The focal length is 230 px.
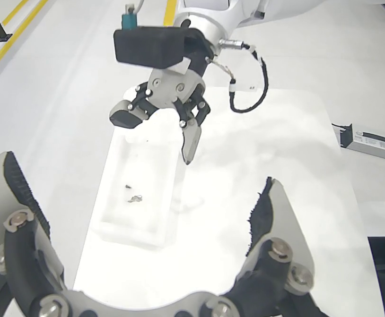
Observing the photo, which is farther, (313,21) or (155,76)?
(313,21)

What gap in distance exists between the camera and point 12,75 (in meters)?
1.696

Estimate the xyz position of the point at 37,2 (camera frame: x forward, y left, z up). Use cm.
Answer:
(244.8, 190.6, 199.5)

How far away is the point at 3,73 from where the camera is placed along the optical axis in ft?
5.593

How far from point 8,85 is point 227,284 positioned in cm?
217.3

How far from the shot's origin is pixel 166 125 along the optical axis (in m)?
0.660

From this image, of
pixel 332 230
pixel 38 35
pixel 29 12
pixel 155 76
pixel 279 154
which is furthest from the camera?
pixel 29 12

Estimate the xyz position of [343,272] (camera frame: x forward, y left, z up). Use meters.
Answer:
(0.494, -0.295, -0.223)

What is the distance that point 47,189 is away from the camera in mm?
1159

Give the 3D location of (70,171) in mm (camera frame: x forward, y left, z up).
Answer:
(1236, 718, -79)

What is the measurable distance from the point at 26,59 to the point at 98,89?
0.941 metres

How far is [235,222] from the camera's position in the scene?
0.526 metres

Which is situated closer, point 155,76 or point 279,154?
point 155,76

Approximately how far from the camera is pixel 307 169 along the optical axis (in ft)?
2.030

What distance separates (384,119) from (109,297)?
6.195 ft

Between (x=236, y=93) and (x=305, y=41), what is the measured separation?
1717 millimetres

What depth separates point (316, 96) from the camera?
2.479 feet

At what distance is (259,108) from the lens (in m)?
0.717

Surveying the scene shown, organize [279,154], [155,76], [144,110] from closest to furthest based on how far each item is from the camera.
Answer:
[155,76], [144,110], [279,154]

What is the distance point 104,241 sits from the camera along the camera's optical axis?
468 mm

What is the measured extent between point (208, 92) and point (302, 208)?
1.371 ft

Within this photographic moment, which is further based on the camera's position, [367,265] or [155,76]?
[367,265]

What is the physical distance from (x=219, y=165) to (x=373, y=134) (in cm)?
128.6
